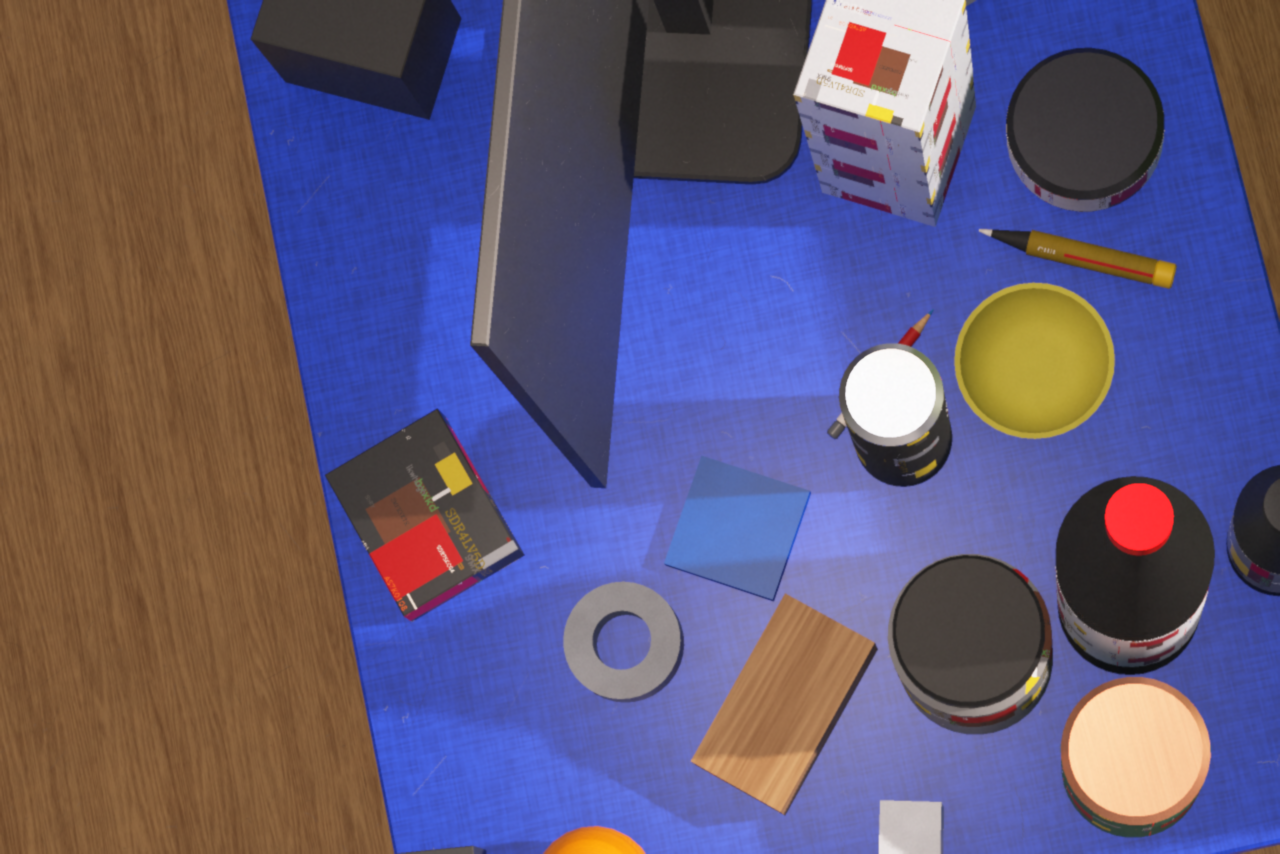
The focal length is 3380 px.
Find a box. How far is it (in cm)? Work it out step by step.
Pixel: (424, 515)
Opposite edges: (381, 441), (466, 589)
Size in pixels = sqrt((466 - 381)^2 + (589 - 441)^2) = 171 px
Real size: about 9.5 cm
Distance = focal length * real size / size in pixels = 3380 * 9.5 / 171 = 187.8 cm
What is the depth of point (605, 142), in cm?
170.1
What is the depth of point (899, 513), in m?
1.829
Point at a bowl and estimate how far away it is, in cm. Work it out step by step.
Pixel: (1034, 360)
Opposite edges: (979, 416), (1090, 305)
Size in pixels = sqrt((1090 - 979)^2 + (416 - 305)^2) = 157 px
Real size: about 8.4 cm
Distance = focal length * real size / size in pixels = 3380 * 8.4 / 157 = 180.8 cm
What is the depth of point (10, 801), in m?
2.816
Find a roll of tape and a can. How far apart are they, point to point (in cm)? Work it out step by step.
Roll of tape: pixel (595, 619), depth: about 182.0 cm
Can: pixel (896, 414), depth: about 170.3 cm
Gap across the image: about 18.9 cm
Depth gap = 182.0 - 170.3 = 11.7 cm
Straight-line distance = sqrt(gap across the image^2 + depth gap^2) = sqrt(18.9^2 + 11.7^2) = 22.2 cm
